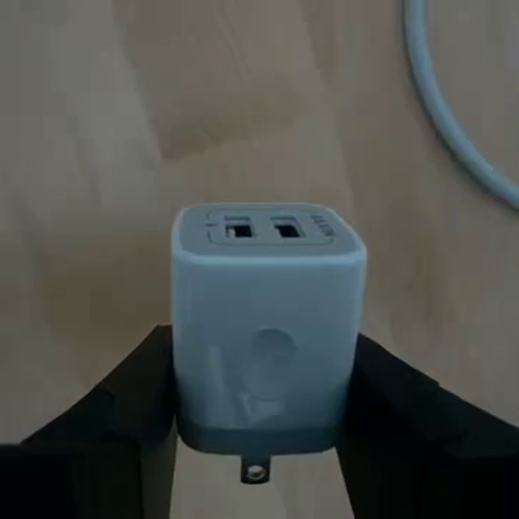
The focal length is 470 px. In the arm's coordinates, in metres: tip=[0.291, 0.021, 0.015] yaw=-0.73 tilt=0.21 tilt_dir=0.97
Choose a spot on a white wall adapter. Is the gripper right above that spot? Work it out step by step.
White wall adapter: at (270, 325)
Where the gripper would land: (252, 339)
Offset right in the image ≈ 0.001 m
Offset up in the image ≈ 0.013 m
Image right, in the arm's axes = (cos(yaw), sin(yaw)) = (cos(-0.73), sin(-0.73)) = (0.745, -0.667)
Image up, in the arm's axes = (-sin(yaw), cos(yaw)) = (0.667, 0.745)
Move = offset right * image right + offset up * image up = 0.001 * (0.745, -0.667) + 0.013 * (0.667, 0.745) = (0.009, 0.009) m
Target = tip + move = (0.291, 0.021) + (0.009, 0.009) = (0.300, 0.030) m
Length of the move = sqrt(0.009^2 + 0.009^2) = 0.013 m
Lined up (within 0.02 m)? 0.013 < 0.02, so yes
